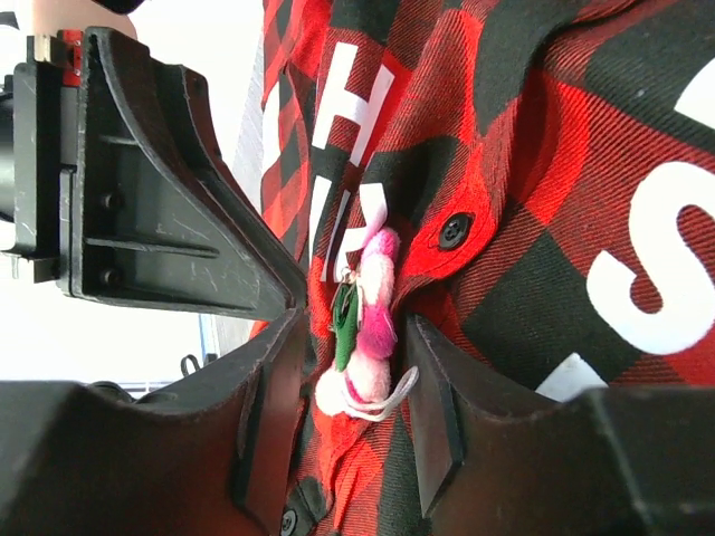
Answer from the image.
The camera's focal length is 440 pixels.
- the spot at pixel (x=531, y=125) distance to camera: 10.3 cm
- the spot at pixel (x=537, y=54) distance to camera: 9.5 cm
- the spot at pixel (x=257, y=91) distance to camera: 44.9 cm
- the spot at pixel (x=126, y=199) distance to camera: 17.2 cm
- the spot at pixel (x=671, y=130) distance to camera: 7.2 cm
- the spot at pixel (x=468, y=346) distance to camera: 12.6 cm
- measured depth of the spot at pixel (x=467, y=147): 12.6 cm
